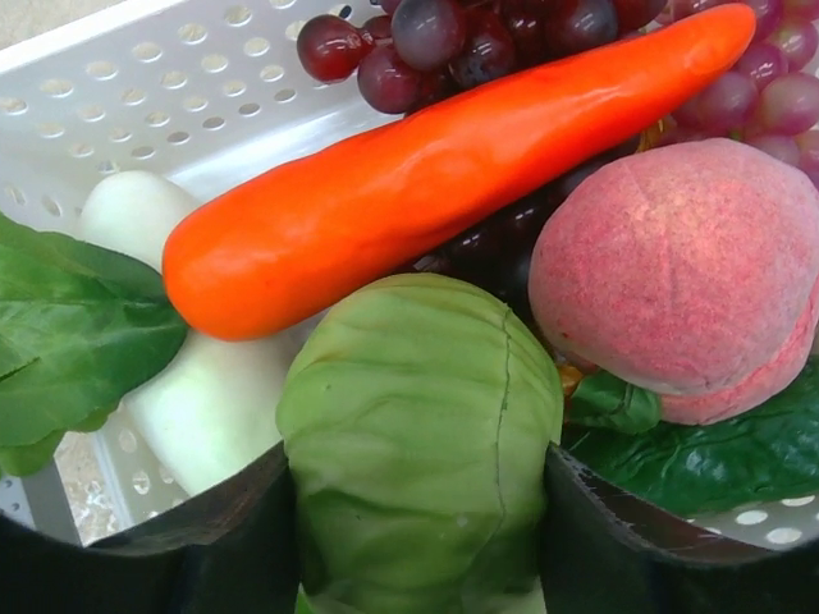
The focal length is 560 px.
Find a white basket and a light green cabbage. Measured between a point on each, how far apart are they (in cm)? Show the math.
White basket: pixel (71, 104), depth ≈ 17.3 cm
Light green cabbage: pixel (422, 424), depth ≈ 10.5 cm
Difference in the image plane ≈ 14.2 cm
Depth difference = 17.3 - 10.5 = 6.8 cm
Distance = √(difference in the image plane² + depth difference²) = √(14.2² + 6.8²) = 15.7 cm
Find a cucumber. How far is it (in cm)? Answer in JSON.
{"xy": [801, 427], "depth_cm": 14.5}
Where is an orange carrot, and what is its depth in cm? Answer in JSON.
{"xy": [430, 166], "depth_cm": 13.7}
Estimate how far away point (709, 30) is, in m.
0.14
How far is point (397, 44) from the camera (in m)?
0.15
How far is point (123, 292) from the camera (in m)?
0.15
